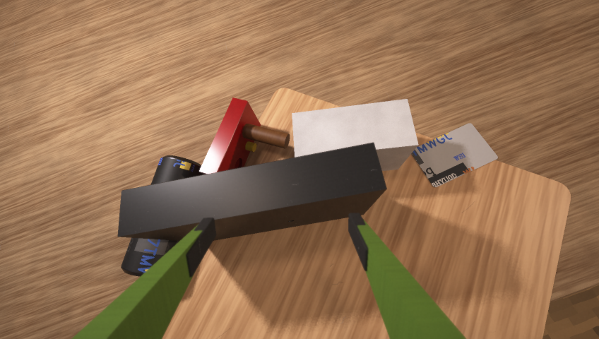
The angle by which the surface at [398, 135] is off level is 0 degrees.
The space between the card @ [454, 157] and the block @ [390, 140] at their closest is 1.9 centimetres.
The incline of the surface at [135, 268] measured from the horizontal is 8 degrees.
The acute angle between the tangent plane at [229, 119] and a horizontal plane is 0 degrees.
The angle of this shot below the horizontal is 71 degrees.
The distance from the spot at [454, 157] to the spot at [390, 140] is 11.9 centimetres.
